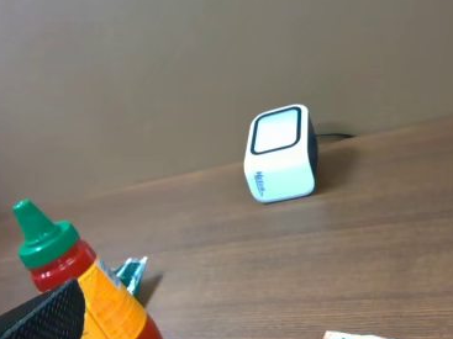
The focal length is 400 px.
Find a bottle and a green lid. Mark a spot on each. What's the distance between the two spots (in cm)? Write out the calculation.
Bottle: at (121, 335), depth ≈ 30.9 cm
Green lid: at (52, 237), depth ≈ 28.5 cm
Gap in the image plane ≈ 9.1 cm
Depth gap = 30.9 − 28.5 = 2.4 cm
Total distance = √(gap in the image plane² + depth gap²) = √(9.1² + 2.4²) = 9.4 cm
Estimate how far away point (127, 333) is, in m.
0.312
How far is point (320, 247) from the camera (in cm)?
42.2
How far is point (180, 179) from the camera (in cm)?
73.0
